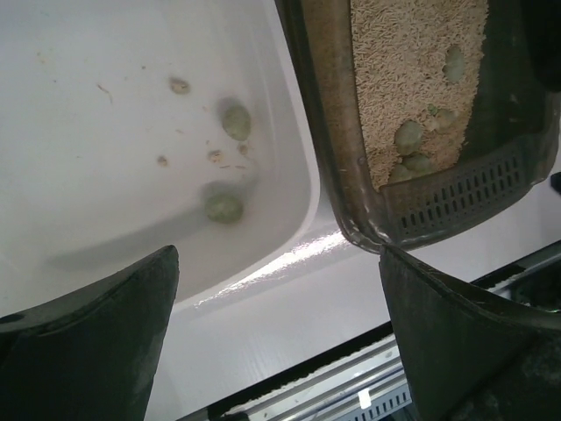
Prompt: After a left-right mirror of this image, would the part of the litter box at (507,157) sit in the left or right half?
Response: Left

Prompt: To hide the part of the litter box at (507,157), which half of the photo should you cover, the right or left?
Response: Right

